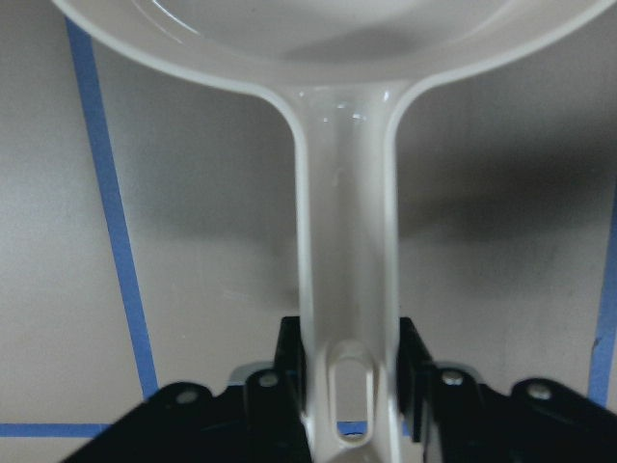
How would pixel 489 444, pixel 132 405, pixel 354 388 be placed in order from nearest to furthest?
1. pixel 489 444
2. pixel 354 388
3. pixel 132 405

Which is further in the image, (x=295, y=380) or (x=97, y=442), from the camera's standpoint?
(x=295, y=380)

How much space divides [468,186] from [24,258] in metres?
0.221

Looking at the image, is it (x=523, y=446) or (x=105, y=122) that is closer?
(x=523, y=446)

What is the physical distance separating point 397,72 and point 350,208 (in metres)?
0.064

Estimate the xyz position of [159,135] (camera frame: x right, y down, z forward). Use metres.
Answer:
(-0.072, -0.043, 0.206)

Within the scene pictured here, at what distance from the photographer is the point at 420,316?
0.226 m

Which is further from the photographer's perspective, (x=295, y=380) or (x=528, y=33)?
(x=528, y=33)

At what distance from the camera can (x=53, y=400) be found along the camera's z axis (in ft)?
0.828

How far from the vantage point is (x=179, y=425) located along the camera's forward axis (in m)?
0.096

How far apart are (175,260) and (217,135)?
2.60 inches

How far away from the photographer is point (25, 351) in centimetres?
24.4

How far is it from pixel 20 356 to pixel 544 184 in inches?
11.10

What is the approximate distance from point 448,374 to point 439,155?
0.116m

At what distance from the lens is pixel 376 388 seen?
6.21 inches

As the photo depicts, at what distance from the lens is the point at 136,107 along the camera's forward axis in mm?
203

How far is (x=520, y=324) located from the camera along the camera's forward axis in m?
0.224

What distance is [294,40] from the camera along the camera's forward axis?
0.187m

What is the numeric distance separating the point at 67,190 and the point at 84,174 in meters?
0.013

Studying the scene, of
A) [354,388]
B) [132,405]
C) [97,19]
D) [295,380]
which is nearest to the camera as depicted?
[295,380]

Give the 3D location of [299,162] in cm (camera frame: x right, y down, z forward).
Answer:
(-0.6, -2.4, 15.9)

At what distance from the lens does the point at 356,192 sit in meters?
0.162

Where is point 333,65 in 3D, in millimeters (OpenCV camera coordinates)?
(7, -69, 189)
